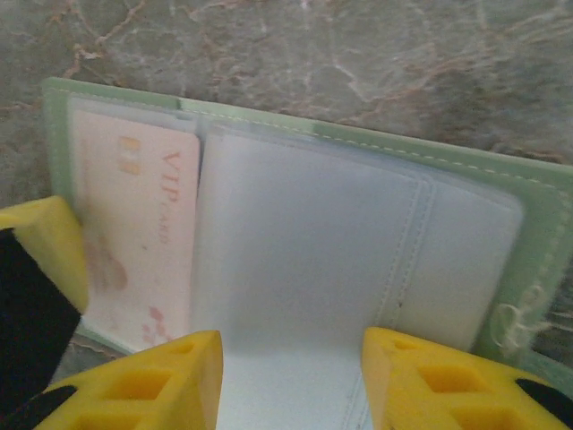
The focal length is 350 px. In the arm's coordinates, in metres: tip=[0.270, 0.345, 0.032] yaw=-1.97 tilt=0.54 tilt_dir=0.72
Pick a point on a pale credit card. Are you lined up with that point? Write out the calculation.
Pale credit card: pixel (139, 228)
Going straight down, the gripper lands at: (303, 330)
Offset right in the picture ≈ -0.059 m
Offset up in the picture ≈ 0.023 m
Picture right, in the arm's axes = (cos(yaw), sin(yaw)) = (cos(-1.97), sin(-1.97)) = (-0.389, -0.921)
Picture up, in the arm's axes = (-sin(yaw), cos(yaw)) = (0.921, -0.389)
Move = offset right × picture right + offset up × picture up = -0.059 × (-0.389, -0.921) + 0.023 × (0.921, -0.389) = (0.044, 0.045) m
Goal = tip + move = (0.270, 0.345) + (0.044, 0.045) = (0.314, 0.390) m
Length of the move = √(0.044² + 0.045²) = 0.063 m
Lined up (within 0.02 m)? 0.063 ≥ 0.02, so no
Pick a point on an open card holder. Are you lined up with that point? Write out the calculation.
Open card holder: pixel (376, 143)
Going straight down, the gripper lands at: (303, 330)
Offset right in the picture ≈ 0.016 m
Offset up in the picture ≈ 0.051 m
Picture right, in the arm's axes = (cos(yaw), sin(yaw)) = (cos(-1.97), sin(-1.97)) = (-0.389, -0.921)
Picture up, in the arm's axes = (-sin(yaw), cos(yaw)) = (0.921, -0.389)
Move = offset right × picture right + offset up × picture up = 0.016 × (-0.389, -0.921) + 0.051 × (0.921, -0.389) = (0.041, -0.035) m
Goal = tip + move = (0.270, 0.345) + (0.041, -0.035) = (0.311, 0.310) m
Length of the move = √(0.041² + (-0.035)²) = 0.054 m
Lined up (within 0.02 m)? 0.054 ≥ 0.02, so no
